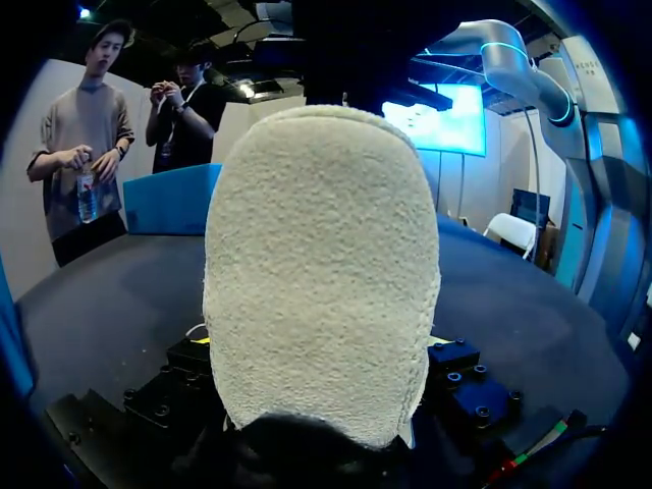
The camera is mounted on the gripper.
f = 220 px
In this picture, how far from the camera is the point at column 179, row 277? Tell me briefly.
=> Estimated at 21.9 cm.
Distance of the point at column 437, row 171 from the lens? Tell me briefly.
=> The depth is 192.3 cm.
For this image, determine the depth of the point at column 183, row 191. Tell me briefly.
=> Looks like 35.4 cm.
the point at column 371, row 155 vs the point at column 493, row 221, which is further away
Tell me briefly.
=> I'd go with the point at column 493, row 221.
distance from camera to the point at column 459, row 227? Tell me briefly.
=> It's about 53.2 cm away.
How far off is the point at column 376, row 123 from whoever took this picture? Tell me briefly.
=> Roughly 4.5 cm from the viewpoint.
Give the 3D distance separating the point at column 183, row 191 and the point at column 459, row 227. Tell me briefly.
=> About 69.7 cm apart.
